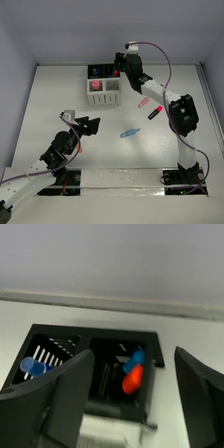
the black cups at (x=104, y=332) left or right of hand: Left.
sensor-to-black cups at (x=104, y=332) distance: 26.7 centimetres.
